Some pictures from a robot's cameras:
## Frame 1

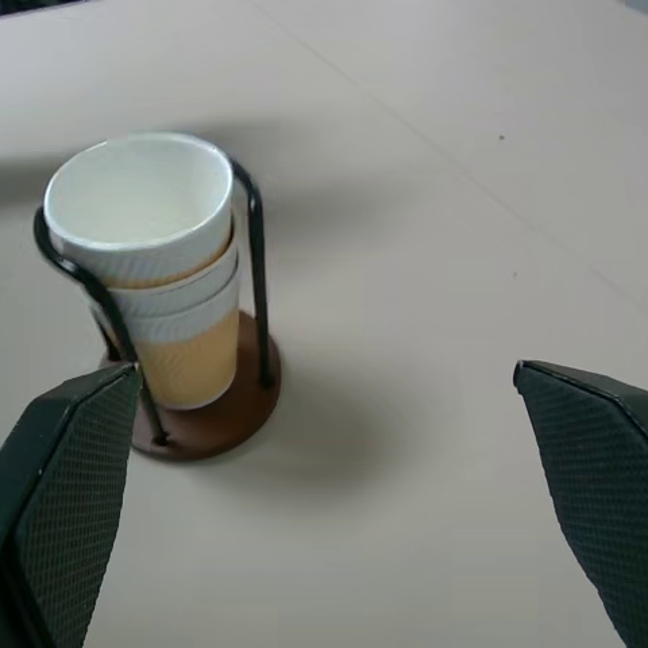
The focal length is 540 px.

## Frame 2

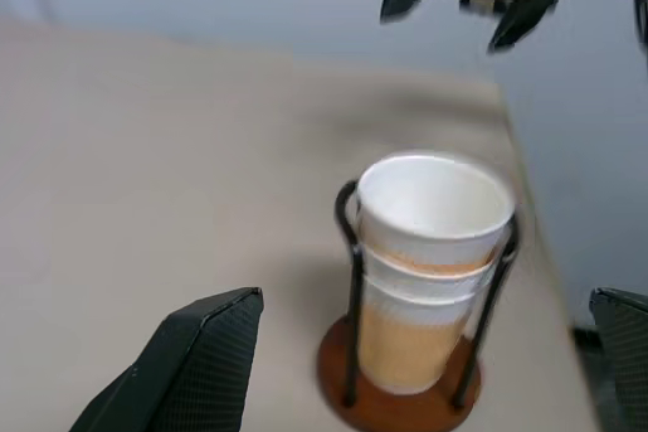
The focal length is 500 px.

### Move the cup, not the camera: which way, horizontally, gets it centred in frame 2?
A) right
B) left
B

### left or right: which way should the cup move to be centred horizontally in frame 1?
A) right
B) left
A

